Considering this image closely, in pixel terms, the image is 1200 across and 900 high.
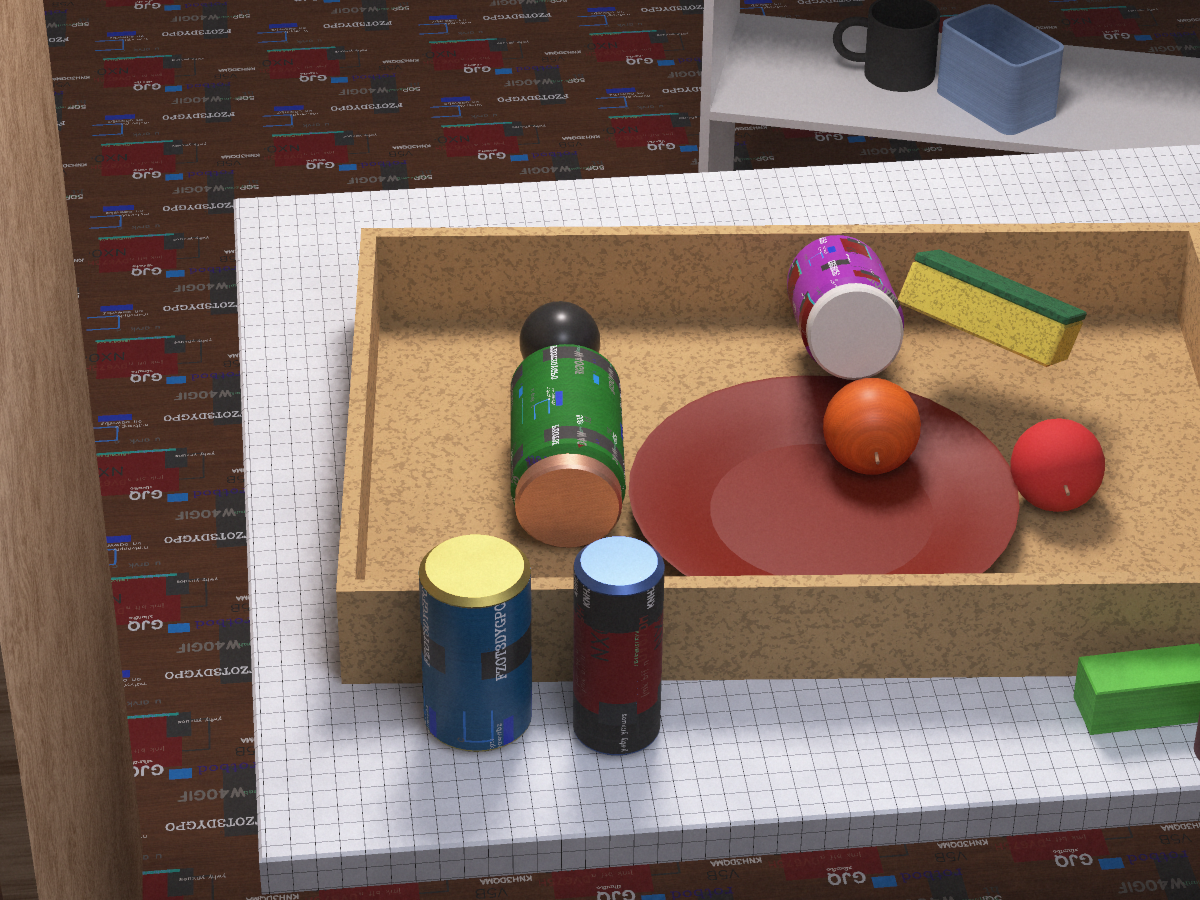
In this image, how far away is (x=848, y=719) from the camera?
184.4 cm

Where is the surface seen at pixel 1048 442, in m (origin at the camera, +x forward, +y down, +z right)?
(1.967, -0.005, 0.293)

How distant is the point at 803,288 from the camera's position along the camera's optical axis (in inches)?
80.69

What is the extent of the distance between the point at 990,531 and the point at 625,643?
318 millimetres

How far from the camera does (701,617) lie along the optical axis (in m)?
1.841

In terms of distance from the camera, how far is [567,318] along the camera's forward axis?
2.082 meters

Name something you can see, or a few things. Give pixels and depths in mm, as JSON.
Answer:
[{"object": "can", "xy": [476, 642], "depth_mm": 1760}, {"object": "sponge", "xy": [991, 307], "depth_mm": 2009}]

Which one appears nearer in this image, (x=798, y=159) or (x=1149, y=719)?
(x=1149, y=719)

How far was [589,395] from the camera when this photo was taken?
1.982 metres

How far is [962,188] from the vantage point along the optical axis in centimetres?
232.5

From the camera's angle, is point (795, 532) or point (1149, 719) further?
point (795, 532)

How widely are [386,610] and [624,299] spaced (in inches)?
16.60

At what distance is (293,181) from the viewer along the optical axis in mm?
3613

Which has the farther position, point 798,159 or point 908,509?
point 798,159

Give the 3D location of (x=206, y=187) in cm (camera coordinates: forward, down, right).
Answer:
(360.1, -31.4, -47.1)

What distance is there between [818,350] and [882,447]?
0.258 feet

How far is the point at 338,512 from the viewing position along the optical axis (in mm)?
2001

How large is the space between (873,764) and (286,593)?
0.398 m
